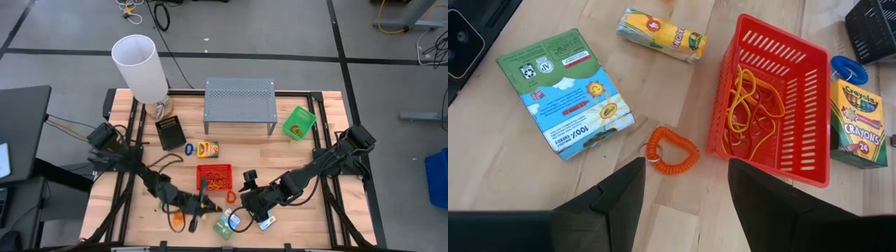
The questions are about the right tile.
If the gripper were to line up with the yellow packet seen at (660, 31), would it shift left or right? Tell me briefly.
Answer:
Left, no doubt.
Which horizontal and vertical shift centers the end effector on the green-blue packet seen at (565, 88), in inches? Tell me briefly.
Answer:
That's 3.9 inches left and 0.7 inches up.
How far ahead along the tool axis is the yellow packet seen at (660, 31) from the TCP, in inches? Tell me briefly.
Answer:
Around 6.4 inches forward.
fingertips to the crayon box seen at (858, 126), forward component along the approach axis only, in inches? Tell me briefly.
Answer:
Approximately 6.4 inches.
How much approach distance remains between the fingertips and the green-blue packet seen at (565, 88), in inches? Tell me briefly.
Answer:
Around 3.9 inches forward.
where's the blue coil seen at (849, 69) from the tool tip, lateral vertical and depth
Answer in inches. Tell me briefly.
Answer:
Looks like 9.8 inches right, 0.8 inches up and 9.4 inches forward.
